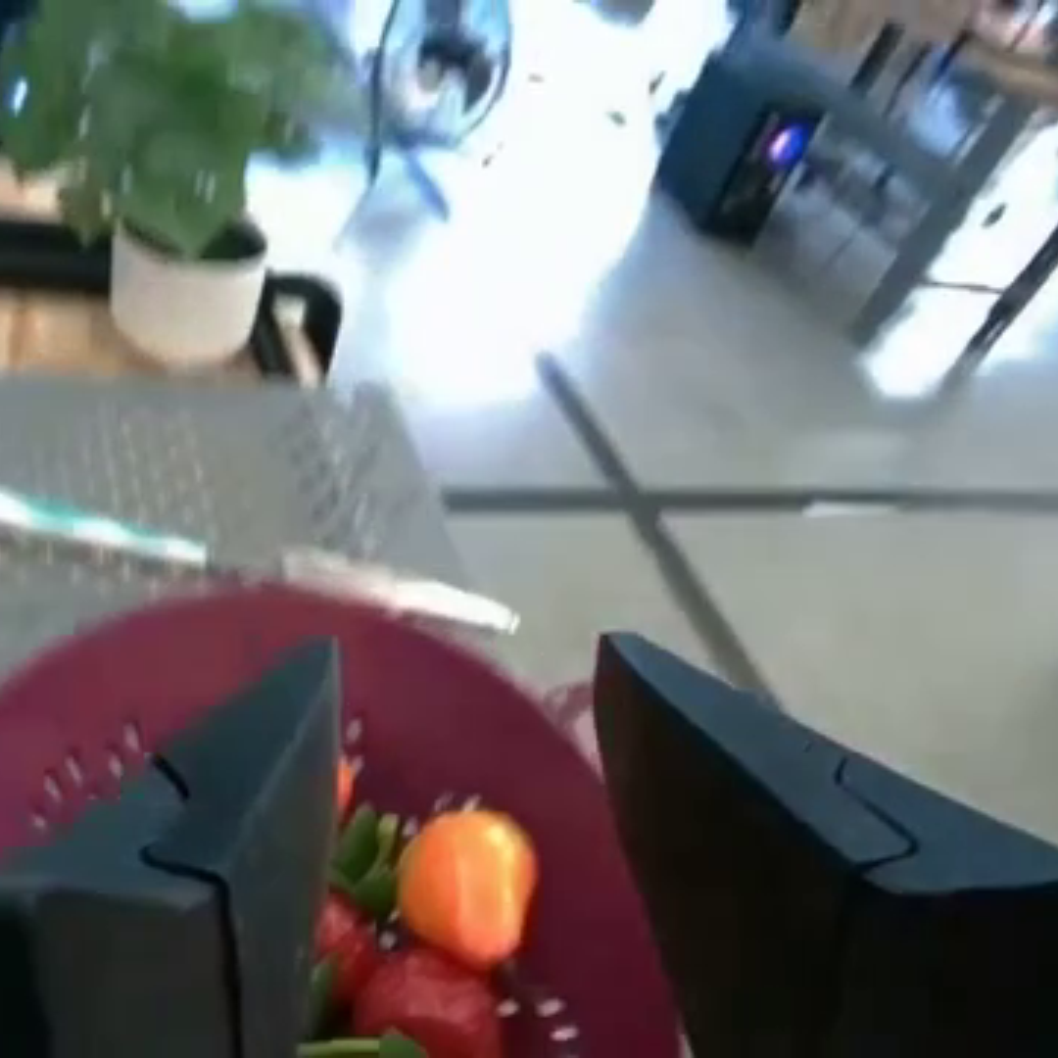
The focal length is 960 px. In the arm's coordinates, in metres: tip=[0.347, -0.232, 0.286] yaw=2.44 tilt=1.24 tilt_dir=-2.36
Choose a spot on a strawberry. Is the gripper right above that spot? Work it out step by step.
Strawberry: at (424, 997)
Going straight down, the gripper lands: below the picture
Gap right in the picture ≈ 0.023 m
Gap up in the picture ≈ 0.016 m
Picture right, in the arm's axes = (cos(yaw), sin(yaw)) = (cos(2.44), sin(2.44)) = (-0.764, 0.645)
Picture up, in the arm's axes = (-sin(yaw), cos(yaw)) = (-0.645, -0.764)
Move = gap right × picture right + gap up × picture up = 0.023 × (-0.764, 0.645) + 0.016 × (-0.645, -0.764) = (-0.028, 0.003) m
Goal = tip + move = (0.347, -0.232) + (-0.028, 0.003) = (0.319, -0.229) m
Length of the move = √((-0.028)² + 0.003²) = 0.028 m
Lined up (within 0.02 m)? 0.028 ≥ 0.02, so no
